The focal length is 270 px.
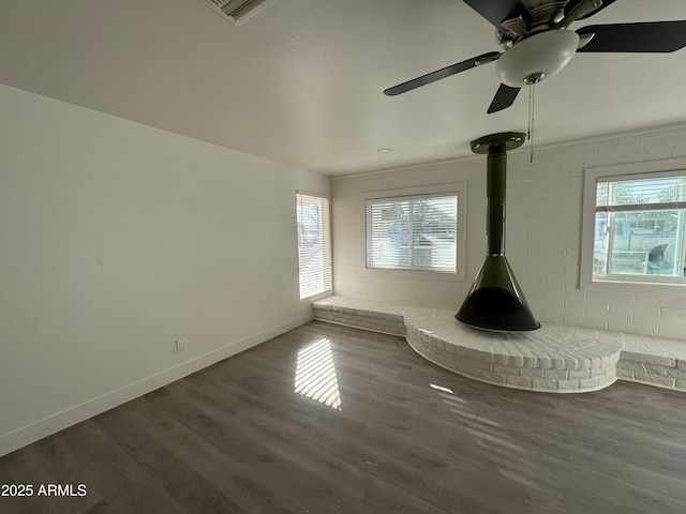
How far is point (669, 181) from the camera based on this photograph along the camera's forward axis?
2.75 m

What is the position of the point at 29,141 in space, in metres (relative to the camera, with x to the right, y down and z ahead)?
(-2.22, -0.82, 1.89)

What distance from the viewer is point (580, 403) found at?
2275 mm

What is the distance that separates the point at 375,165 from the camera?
4055mm

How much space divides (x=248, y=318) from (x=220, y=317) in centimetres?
40

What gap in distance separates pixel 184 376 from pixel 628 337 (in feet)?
15.4

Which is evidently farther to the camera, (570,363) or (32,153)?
(570,363)

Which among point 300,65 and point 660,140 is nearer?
point 300,65

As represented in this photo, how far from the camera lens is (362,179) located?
14.8 ft

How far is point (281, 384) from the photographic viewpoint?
2.62m

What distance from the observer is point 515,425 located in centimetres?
203

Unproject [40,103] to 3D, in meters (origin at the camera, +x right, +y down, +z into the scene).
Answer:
(-2.17, -1.10, 1.92)

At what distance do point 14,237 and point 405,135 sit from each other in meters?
3.29

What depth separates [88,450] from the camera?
73.0 inches

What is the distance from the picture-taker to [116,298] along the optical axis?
2.33 m

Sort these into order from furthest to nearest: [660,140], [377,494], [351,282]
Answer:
[351,282]
[660,140]
[377,494]

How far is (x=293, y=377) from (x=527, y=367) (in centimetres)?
224

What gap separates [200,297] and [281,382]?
1.29 metres

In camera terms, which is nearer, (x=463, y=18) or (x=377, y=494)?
(x=463, y=18)

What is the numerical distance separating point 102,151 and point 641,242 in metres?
5.38

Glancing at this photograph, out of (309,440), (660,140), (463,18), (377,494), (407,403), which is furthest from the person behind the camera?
(660,140)

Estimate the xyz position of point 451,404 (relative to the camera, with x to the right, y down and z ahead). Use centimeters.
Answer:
(93, 127, 229)

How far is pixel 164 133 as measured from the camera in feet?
8.51
